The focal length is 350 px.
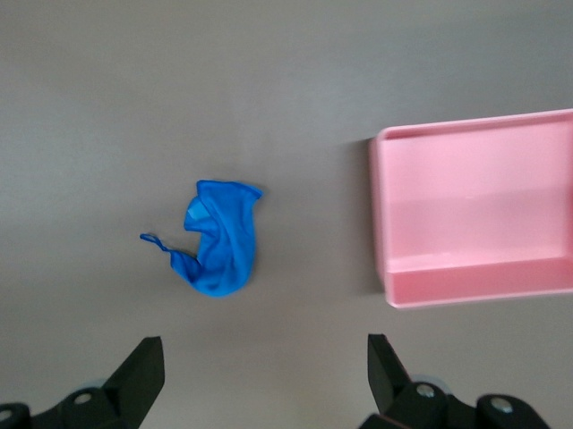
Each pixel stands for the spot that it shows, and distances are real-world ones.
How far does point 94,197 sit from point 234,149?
23.8 centimetres

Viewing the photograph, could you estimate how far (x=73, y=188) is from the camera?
547mm

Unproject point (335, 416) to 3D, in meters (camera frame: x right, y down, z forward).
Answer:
(0.084, 0.361, 0.620)

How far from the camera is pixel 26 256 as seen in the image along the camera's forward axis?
0.57 meters

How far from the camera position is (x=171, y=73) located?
511 millimetres

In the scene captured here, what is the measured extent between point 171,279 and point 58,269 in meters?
0.19

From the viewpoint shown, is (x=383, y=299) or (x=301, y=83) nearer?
(x=301, y=83)

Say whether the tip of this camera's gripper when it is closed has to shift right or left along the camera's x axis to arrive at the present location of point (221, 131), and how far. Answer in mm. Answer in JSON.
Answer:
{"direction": "left", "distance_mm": 91}

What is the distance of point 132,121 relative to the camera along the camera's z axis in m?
0.53

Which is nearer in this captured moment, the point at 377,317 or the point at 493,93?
the point at 493,93

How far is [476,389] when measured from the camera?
60.3 cm

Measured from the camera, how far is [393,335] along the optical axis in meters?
0.59

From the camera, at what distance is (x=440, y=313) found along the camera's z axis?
0.58 meters

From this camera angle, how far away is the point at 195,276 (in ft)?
1.81

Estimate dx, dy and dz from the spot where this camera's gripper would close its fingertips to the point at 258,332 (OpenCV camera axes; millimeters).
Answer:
(-41, 141, 428)

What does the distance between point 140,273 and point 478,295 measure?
0.52 metres

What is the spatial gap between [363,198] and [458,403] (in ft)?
1.48

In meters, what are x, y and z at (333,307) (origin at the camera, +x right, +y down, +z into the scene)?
(0.075, 0.153, 0.579)

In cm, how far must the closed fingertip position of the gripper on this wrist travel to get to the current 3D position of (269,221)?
39.5

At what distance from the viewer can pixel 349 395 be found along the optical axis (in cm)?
61.1

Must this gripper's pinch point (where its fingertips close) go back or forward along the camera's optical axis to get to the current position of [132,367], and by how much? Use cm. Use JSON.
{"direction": "back", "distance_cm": 4.2}

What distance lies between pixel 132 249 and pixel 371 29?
50.1cm

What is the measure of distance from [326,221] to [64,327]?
0.49 metres

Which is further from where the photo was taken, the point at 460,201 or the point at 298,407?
the point at 298,407

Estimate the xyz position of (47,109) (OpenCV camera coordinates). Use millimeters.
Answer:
(-369, -163, 524)
